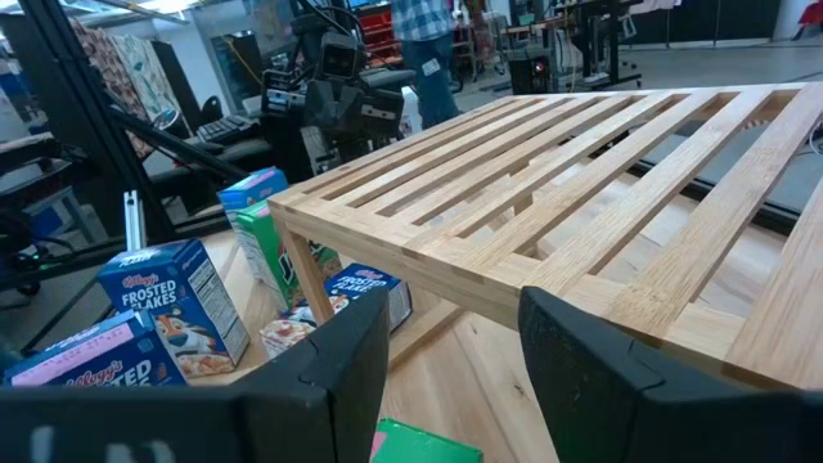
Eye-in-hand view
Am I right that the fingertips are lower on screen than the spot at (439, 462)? No.
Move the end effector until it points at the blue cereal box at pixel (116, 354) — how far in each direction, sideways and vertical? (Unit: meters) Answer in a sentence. Go 0.186 metres to the left and 0.096 metres down.
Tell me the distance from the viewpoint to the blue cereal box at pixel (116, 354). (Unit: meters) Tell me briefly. 0.242 metres or so.
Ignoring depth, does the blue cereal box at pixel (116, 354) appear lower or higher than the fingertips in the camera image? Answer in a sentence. In the camera image, the blue cereal box at pixel (116, 354) appears lower than the fingertips.
